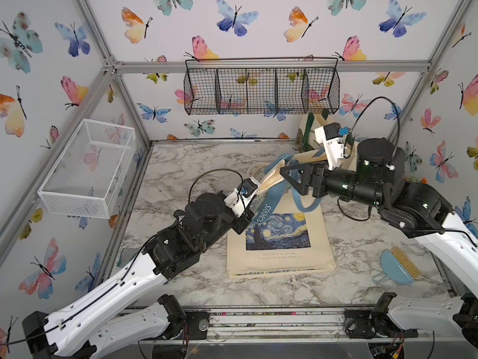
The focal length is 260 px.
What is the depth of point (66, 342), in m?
0.39
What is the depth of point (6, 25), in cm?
59.4
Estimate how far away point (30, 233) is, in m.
0.65
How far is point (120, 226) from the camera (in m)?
1.01
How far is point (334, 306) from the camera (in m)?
0.80
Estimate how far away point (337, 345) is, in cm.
72.8
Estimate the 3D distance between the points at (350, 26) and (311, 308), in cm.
93.7
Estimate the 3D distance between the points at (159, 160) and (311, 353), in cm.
93.1
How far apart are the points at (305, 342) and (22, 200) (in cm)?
80.6
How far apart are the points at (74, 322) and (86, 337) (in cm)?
3.6
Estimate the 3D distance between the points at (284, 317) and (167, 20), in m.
1.02
